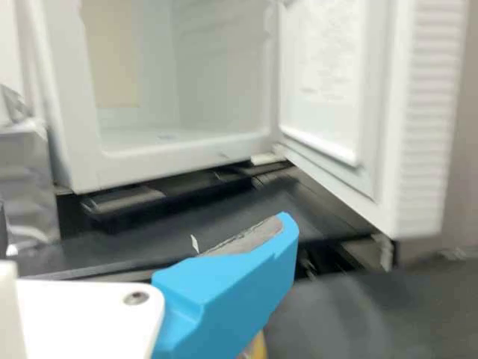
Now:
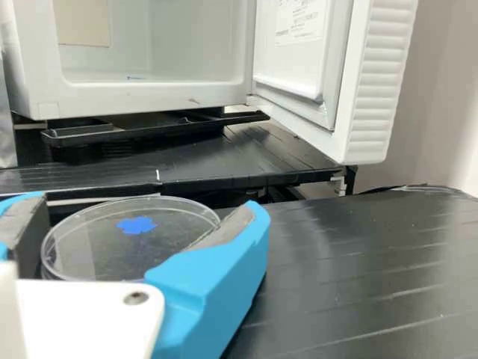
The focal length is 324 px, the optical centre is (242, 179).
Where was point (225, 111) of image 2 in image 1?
[254, 160]
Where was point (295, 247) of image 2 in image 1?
[354, 344]
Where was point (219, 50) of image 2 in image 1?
[245, 103]
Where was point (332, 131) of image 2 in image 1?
[376, 201]
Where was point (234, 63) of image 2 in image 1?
[261, 115]
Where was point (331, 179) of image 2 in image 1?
[372, 235]
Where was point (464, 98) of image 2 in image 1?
out of view
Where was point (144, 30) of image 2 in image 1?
[171, 86]
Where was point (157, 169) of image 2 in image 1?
[193, 235]
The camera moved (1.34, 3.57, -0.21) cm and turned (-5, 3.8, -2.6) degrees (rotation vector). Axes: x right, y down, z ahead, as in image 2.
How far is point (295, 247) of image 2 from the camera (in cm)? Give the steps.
Same point in image 1: (354, 344)
Lens distortion: small
With the camera's turn undone = (354, 344) rotated by (5, -3.8, 2.6) degrees = (320, 311)
Disparity in y = 311 - 247 = 64 px
Pixels from centre = 311 - 179 = 132 px
Depth = (focal length * move down - pixels from centre * move ahead) / disparity = (324 * 3.57 - 132 * (-0.21)) / 64 = (1156.68 - (-27.72)) / 64 = 1184.4 / 64 = 18.5 cm
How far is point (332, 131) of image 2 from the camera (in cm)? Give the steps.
Same point in image 1: (376, 201)
Lens distortion: small
With the camera's turn undone = (376, 201) rotated by (5, -3.8, 2.6) degrees = (351, 178)
Disparity in y = 178 - 131 = 47 px
Pixels from centre = 178 - 179 = -1 px
Depth = (focal length * move down - pixels from centre * move ahead) / disparity = (324 * 3.57 - (-1) * (-0.21)) / 47 = (1156.68 - 0.21) / 47 = 1156.47 / 47 = 24.6 cm
